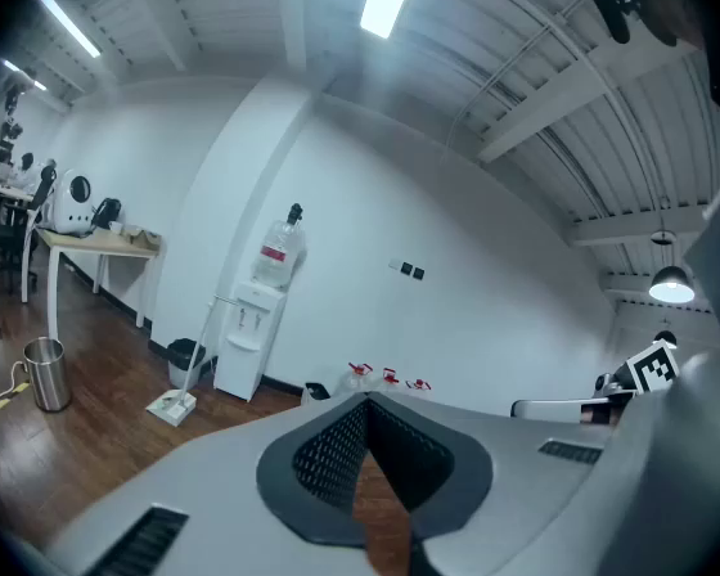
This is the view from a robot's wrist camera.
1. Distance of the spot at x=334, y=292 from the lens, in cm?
about 154.9 centimetres
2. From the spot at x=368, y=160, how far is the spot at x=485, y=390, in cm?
about 272.8 centimetres
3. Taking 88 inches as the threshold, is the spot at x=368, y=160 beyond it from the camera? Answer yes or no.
no
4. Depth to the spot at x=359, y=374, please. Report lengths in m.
about 1.408 metres
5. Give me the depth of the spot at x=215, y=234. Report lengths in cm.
about 115.9 centimetres
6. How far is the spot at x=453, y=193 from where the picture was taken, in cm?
about 164.8 centimetres
